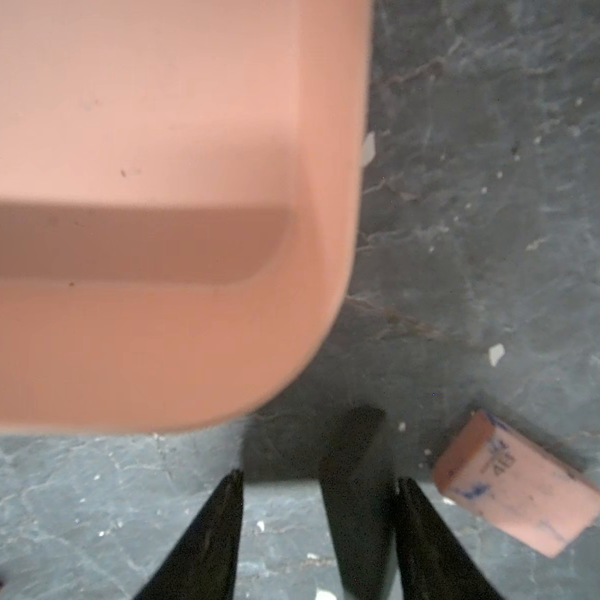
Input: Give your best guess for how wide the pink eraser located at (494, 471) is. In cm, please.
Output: 2.6 cm.
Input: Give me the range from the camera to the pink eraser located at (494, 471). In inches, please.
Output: 3.7 in.
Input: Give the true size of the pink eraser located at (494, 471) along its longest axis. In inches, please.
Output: 1.8 in.
